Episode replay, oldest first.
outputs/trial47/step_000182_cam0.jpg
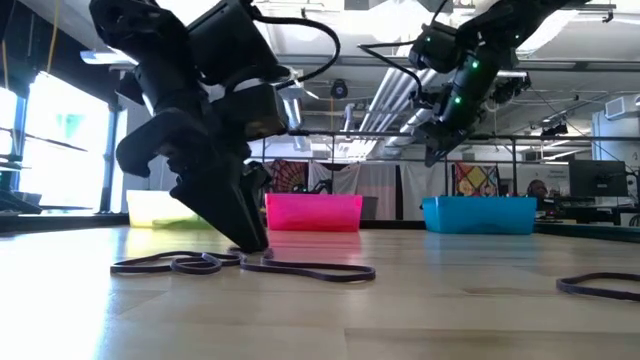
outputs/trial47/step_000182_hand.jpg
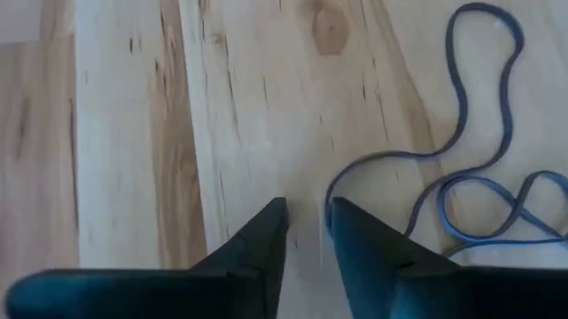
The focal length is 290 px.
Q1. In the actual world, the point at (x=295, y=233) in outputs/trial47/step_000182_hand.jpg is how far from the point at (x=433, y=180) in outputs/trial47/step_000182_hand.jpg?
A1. Best guess: 6 cm.

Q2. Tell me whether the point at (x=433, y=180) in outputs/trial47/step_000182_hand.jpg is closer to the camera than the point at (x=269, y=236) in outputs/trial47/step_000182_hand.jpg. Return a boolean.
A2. False

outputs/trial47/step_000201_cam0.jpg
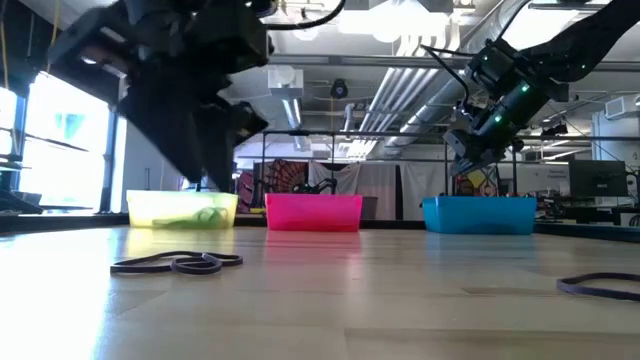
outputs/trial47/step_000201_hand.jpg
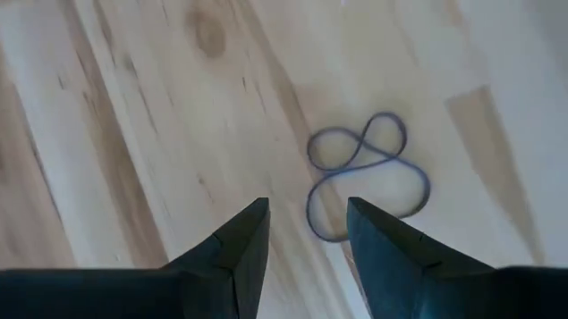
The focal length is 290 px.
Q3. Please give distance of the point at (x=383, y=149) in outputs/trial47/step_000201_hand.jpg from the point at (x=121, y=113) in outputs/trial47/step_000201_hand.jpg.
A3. Somewhere around 15 cm.

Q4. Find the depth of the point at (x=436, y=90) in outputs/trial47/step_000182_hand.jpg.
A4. The camera is 12 cm from the point at (x=436, y=90) in outputs/trial47/step_000182_hand.jpg.

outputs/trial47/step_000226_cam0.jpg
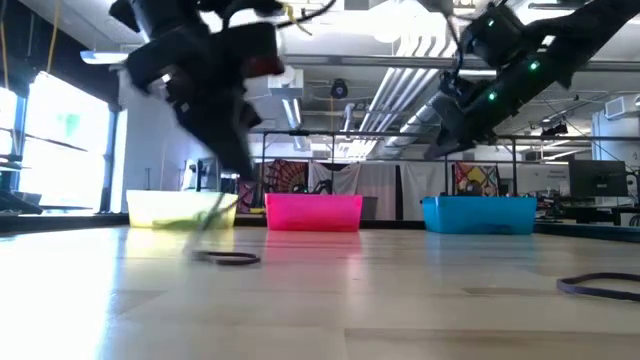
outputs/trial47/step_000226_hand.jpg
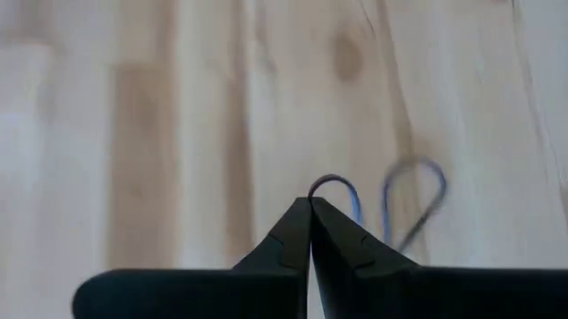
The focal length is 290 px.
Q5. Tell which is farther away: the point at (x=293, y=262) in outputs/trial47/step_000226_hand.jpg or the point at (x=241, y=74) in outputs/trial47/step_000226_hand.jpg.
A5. The point at (x=241, y=74) in outputs/trial47/step_000226_hand.jpg is the more distant one.

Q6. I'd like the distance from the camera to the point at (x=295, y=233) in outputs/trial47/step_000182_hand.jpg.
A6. Somewhere near 10 cm.

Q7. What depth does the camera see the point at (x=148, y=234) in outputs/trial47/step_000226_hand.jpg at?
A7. Depth: 17 cm.

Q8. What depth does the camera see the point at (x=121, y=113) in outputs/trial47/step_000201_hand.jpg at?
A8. Close to 16 cm.

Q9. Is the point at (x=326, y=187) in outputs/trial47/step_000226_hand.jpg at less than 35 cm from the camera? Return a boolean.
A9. True

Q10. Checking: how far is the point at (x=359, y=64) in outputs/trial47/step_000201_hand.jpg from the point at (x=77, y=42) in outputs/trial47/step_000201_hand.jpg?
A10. Estimated: 17 cm.

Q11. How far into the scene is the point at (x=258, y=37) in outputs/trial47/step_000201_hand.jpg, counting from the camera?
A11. Approximately 17 cm.

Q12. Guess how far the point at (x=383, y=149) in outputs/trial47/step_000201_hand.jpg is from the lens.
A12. Estimated at 17 cm.

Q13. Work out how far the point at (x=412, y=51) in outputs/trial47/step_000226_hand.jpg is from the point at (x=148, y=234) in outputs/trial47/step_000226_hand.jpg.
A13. About 20 cm apart.

